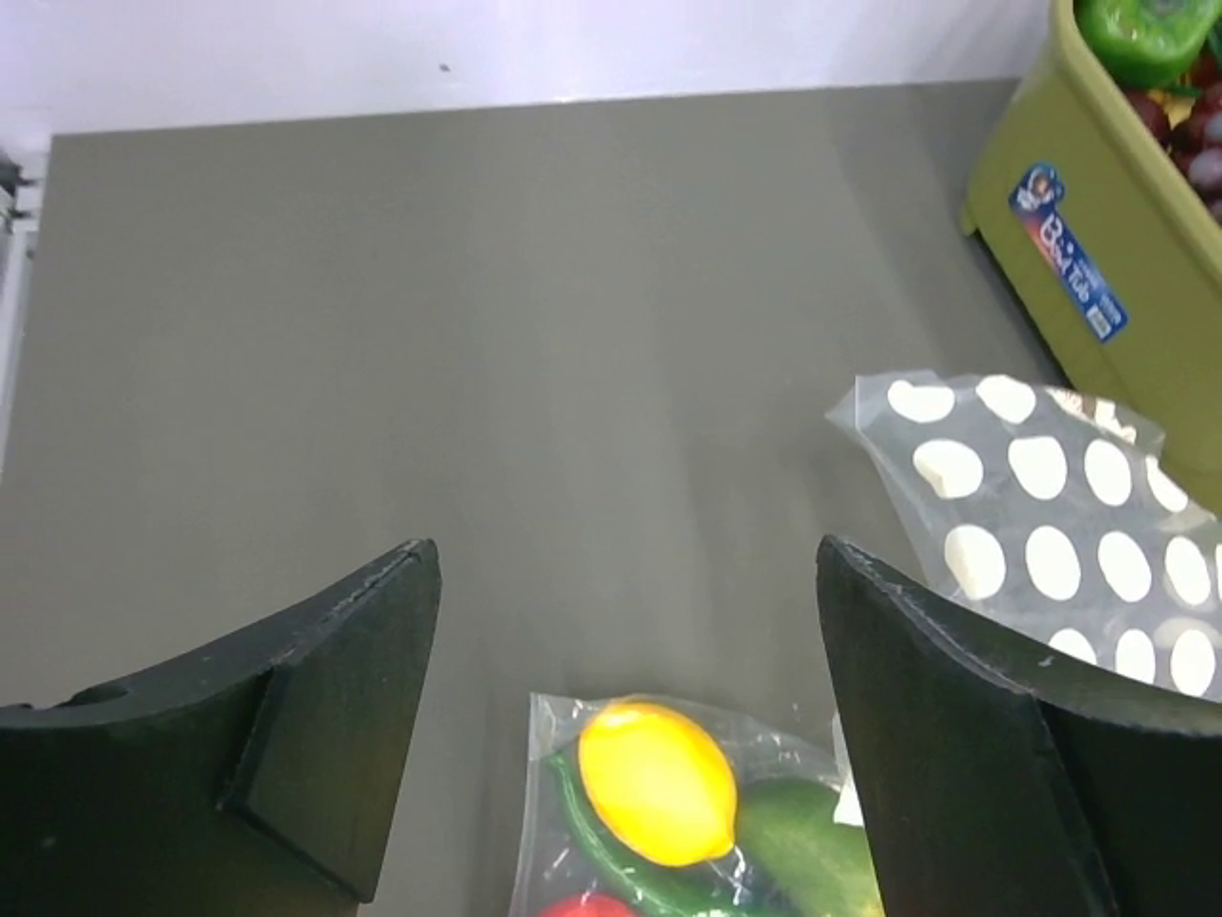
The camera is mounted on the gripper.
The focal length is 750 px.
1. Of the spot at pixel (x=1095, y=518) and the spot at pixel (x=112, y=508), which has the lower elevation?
spot at pixel (x=112, y=508)
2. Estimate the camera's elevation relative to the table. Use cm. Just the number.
44
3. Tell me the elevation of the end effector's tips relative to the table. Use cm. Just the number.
30
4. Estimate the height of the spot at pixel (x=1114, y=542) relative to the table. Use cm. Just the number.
15
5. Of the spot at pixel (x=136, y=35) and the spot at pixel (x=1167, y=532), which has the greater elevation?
spot at pixel (x=1167, y=532)
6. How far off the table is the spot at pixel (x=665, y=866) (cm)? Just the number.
3
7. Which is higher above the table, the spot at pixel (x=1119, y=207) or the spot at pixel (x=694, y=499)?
spot at pixel (x=1119, y=207)
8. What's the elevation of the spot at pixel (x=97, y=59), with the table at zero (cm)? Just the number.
6
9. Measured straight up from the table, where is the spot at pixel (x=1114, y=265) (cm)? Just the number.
10
